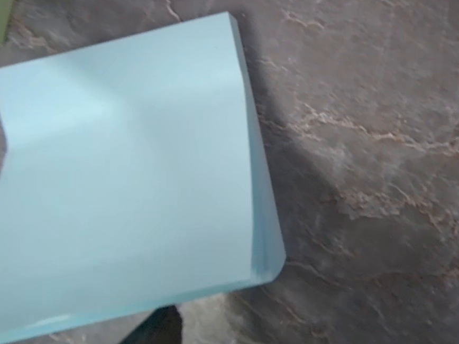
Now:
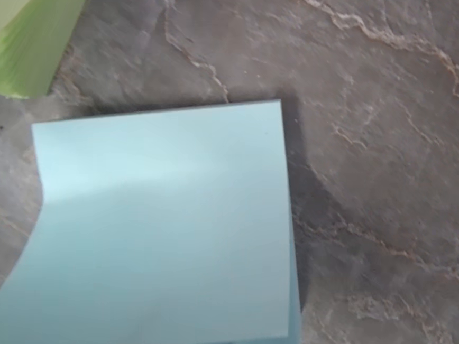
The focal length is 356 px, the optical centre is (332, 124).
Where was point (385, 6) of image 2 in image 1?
out of view
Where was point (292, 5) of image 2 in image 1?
out of view
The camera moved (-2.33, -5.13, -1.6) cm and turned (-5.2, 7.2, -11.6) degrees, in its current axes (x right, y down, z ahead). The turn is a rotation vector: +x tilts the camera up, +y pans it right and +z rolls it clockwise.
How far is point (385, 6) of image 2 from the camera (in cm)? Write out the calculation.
In image 1: out of view, so can't triangulate
Depth by eye: about 13.1 cm
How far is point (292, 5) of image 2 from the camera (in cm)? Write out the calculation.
In image 1: out of view, so can't triangulate
Depth by eye: about 12.8 cm
